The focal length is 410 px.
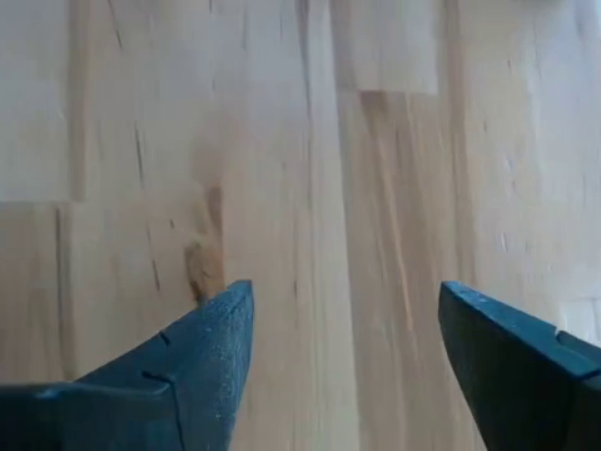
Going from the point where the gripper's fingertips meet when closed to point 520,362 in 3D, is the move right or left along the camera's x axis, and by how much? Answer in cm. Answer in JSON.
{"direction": "right", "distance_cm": 2.5}

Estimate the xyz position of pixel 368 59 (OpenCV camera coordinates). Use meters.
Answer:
(0.027, -0.066, 0.161)

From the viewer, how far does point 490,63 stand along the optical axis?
0.171 meters

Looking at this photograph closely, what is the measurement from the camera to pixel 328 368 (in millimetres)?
141

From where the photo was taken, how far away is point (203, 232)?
140 millimetres

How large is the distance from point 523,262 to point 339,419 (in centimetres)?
9.5

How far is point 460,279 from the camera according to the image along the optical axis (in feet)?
0.507

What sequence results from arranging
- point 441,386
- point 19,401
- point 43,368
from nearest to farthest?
1. point 19,401
2. point 43,368
3. point 441,386

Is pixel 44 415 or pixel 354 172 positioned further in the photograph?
pixel 354 172

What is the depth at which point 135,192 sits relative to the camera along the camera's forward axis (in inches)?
5.42

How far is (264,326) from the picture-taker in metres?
0.139

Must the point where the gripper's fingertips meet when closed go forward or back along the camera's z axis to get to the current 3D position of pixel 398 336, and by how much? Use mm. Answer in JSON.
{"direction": "forward", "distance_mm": 38}

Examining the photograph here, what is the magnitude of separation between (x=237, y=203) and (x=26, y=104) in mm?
75

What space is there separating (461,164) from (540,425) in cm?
11.5

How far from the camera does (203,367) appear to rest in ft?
0.231

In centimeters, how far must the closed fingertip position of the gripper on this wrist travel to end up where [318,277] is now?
3.7

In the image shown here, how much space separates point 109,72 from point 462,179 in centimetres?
13.7

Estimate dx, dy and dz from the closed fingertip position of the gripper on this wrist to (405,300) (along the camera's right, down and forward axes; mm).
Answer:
(25, 9, 41)

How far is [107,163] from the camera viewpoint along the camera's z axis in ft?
0.450

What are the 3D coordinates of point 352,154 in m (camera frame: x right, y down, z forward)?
(0.020, -0.027, 0.154)

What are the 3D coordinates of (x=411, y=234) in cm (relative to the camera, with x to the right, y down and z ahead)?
(4.2, 0.4, 15.4)

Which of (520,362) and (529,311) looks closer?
(520,362)

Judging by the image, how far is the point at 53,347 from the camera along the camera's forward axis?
0.127 m

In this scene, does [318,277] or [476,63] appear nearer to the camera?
[318,277]

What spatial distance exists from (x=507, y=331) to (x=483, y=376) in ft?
0.046

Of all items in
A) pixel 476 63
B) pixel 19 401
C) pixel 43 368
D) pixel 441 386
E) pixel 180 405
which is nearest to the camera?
pixel 19 401

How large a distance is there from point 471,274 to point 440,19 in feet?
0.353
